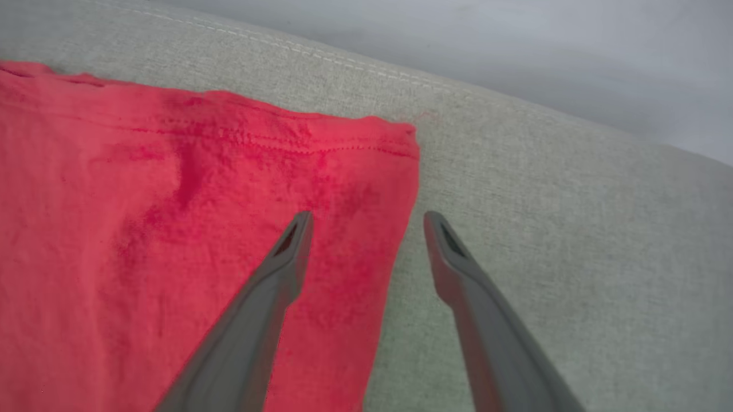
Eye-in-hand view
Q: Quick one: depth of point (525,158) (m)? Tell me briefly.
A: About 0.166 m.
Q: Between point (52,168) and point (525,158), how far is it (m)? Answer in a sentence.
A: It comes to 0.301 m.
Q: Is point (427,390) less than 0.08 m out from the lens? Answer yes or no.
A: No
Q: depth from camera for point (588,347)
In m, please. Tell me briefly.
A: 0.141 m or so.
